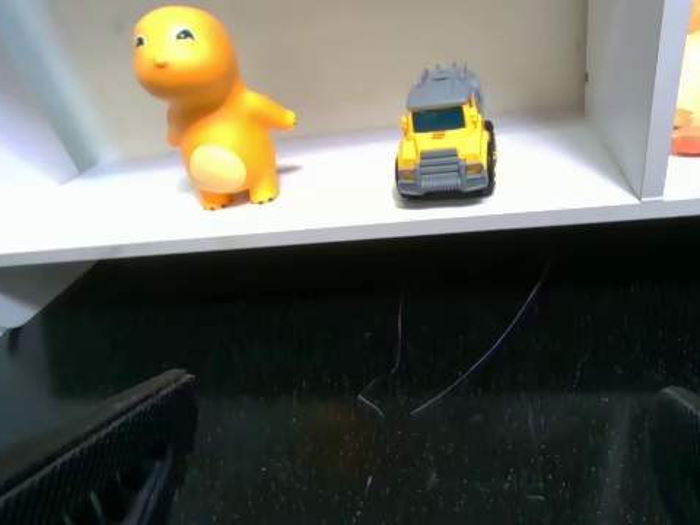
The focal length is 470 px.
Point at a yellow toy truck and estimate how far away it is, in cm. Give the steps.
Pixel: (446, 155)
Opposite edges: (403, 131), (493, 131)
Size in pixels = 493 − 403 = 90 px
Actual size ≈ 5.8 cm
Distance = focal length × actual size ÷ size in pixels = 470 × 5.8 ÷ 90 = 30.3 cm
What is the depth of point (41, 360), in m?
0.40
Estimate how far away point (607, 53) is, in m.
0.33
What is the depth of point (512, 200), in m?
0.30
